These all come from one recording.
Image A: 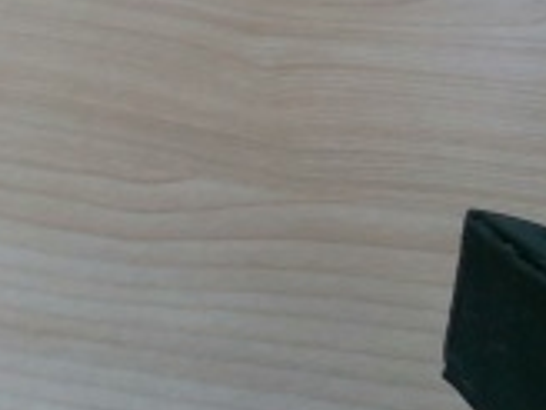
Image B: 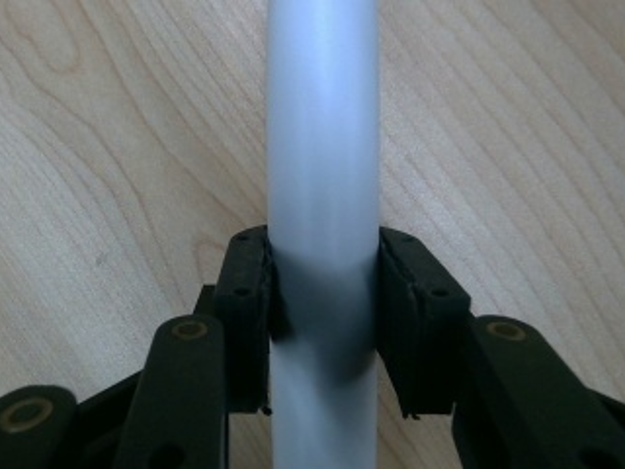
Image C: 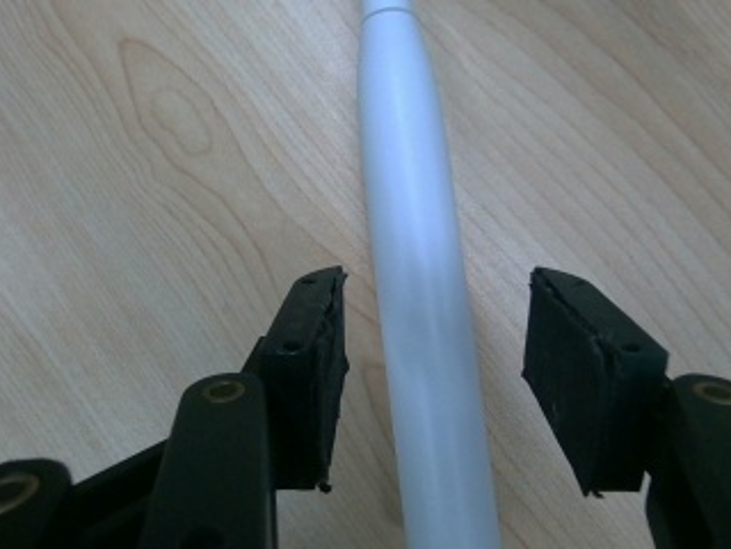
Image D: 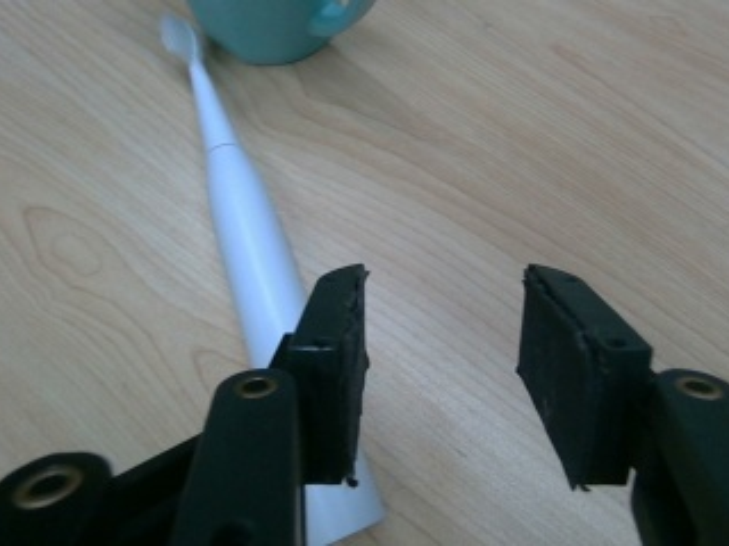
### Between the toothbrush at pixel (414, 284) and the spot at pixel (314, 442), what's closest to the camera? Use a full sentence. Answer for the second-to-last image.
Looking at the toothbrush at pixel (414, 284) and the spot at pixel (314, 442), the camera sits closer to the spot at pixel (314, 442).

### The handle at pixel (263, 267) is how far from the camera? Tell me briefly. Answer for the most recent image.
The handle at pixel (263, 267) sits 178 mm from the camera.

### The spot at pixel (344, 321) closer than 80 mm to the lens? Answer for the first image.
no

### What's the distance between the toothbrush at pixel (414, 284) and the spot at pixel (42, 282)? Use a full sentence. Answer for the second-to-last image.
The actual distance between the toothbrush at pixel (414, 284) and the spot at pixel (42, 282) is close to 115 mm.

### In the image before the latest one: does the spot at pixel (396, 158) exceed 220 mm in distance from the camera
no

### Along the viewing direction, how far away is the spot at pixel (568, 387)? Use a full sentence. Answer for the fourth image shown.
In camera coordinates, the spot at pixel (568, 387) has a depth of 78 mm.

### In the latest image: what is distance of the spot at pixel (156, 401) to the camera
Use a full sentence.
The estimated depth of the spot at pixel (156, 401) from the camera is 178 mm.

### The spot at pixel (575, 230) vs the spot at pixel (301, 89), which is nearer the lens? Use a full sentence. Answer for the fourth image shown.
Between the spot at pixel (575, 230) and the spot at pixel (301, 89), the one that comes first in depth is the spot at pixel (575, 230).

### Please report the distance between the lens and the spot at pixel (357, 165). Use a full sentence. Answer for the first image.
The distance from the camera to the spot at pixel (357, 165) is 206 mm.

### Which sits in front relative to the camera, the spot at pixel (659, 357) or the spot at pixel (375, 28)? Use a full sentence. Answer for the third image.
Comparing the spot at pixel (659, 357) with the spot at pixel (375, 28), the nearer to the camera is the spot at pixel (659, 357).

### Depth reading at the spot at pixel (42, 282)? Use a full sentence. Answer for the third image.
In camera coordinates, the spot at pixel (42, 282) has a depth of 158 mm.

